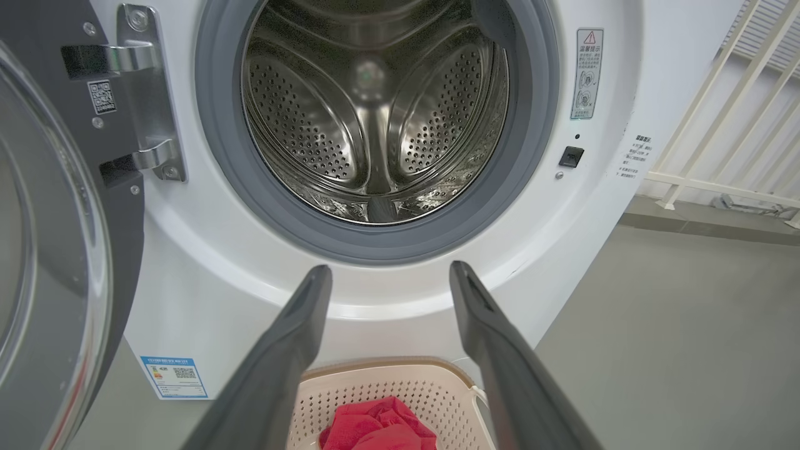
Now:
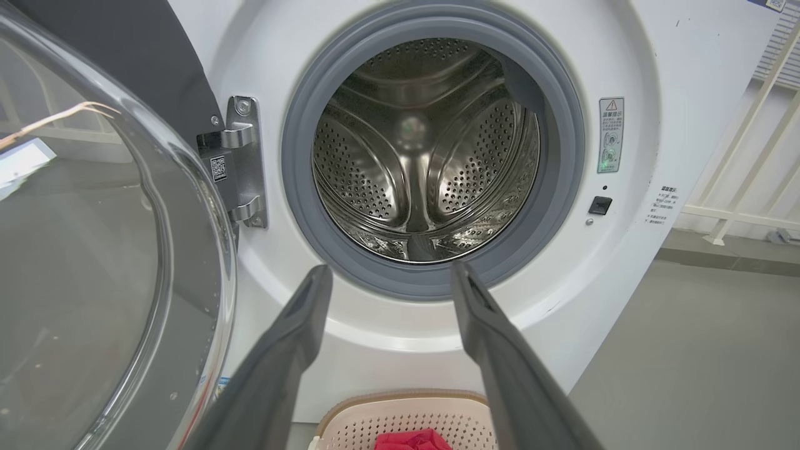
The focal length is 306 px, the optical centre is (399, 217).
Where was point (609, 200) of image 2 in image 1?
[580, 150]
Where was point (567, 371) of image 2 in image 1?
[529, 331]
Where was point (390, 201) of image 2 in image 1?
[347, 160]
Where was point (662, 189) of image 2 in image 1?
[637, 138]
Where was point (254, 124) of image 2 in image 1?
[154, 43]
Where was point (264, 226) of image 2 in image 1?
[181, 179]
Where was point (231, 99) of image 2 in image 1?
[121, 7]
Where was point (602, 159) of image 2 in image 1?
[576, 103]
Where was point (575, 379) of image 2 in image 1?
[536, 339]
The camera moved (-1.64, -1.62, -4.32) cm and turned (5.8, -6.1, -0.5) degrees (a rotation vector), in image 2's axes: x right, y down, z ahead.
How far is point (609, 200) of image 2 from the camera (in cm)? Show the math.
In image 1: (580, 150)
Lens distortion: small
Corrected for the turn = (580, 150) rotated by (-5.8, 6.1, 0.5) degrees = (624, 180)
Disparity in y = 180 - 200 = -20 px
Pixels from centre = 180 - 217 = -37 px
Depth = (focal length · move down - pixels from centre · move ahead) / disparity = (306 · (-1.62) - (-37) · (-4.32)) / (-20) = (-495.72 - 159.84) / (-20) = -655.56 / (-20) = 32.8 cm
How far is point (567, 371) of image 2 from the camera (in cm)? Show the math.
In image 1: (529, 331)
Lens distortion: small
Corrected for the turn = (529, 331) rotated by (-5.8, 6.1, 0.5) degrees = (575, 377)
Disparity in x = 575 - 567 = 8 px, too small to triangulate
Depth by eye ≈ 44.1 cm
